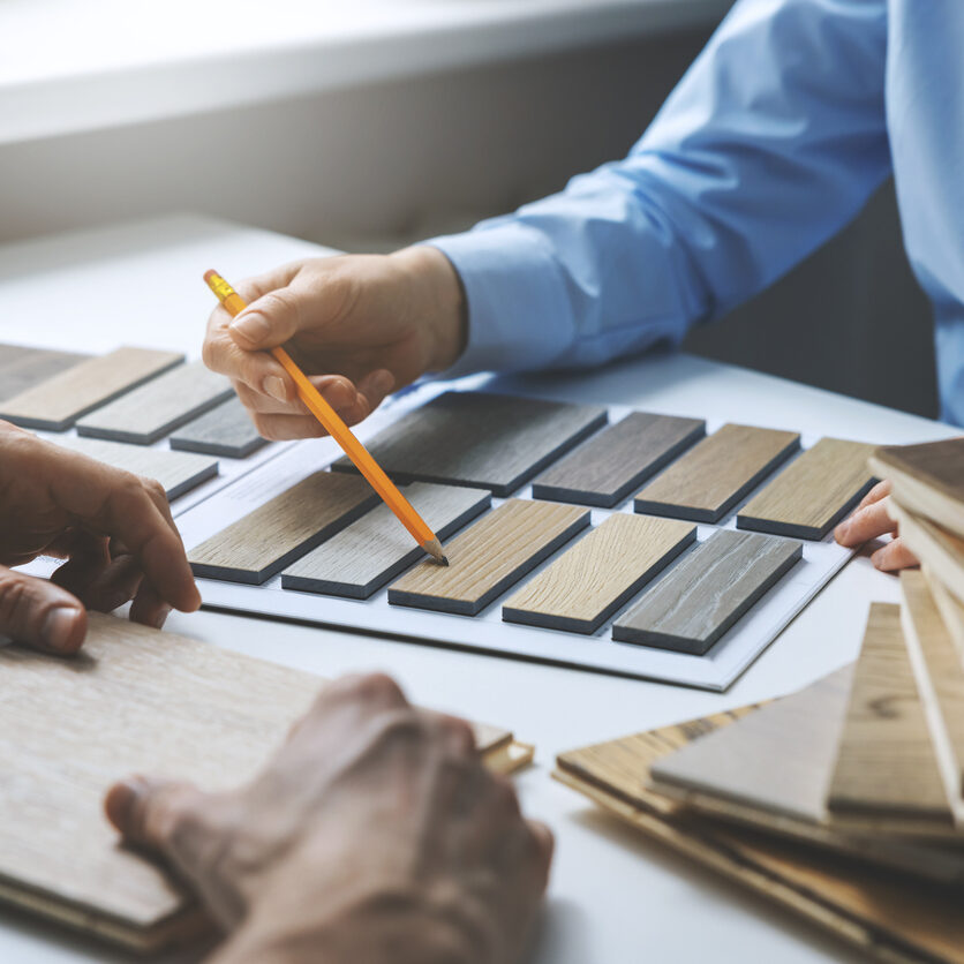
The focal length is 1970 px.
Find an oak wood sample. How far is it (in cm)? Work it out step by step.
Pixel: (480, 441)
Edge pixels: (332, 466), (604, 422)
Size in pixels = sqrt((604 - 332)^2 + (466 - 422)^2) = 276 px
True size ≈ 13.4 cm
Distance from the camera = focal length * true size / size in pixels = 1970 * 13.4 / 276 = 95.6 cm
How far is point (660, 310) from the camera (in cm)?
112.9
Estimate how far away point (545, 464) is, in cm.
93.4
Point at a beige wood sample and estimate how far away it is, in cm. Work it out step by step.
Pixel: (490, 557)
Edge pixels: (396, 603), (585, 509)
Size in pixels = sqrt((585 - 396)^2 + (603 - 509)^2) = 211 px
True size ≈ 8.9 cm
Distance from the camera = focal length * true size / size in pixels = 1970 * 8.9 / 211 = 83.1 cm
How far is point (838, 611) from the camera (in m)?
0.793
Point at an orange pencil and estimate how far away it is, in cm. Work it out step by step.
Pixel: (340, 432)
Edge pixels: (206, 271), (446, 564)
Size in pixels = sqrt((446 - 206)^2 + (564 - 271)^2) = 379 px
True size ≈ 17.1 cm
Distance from the camera = focal length * true size / size in pixels = 1970 * 17.1 / 379 = 88.9 cm
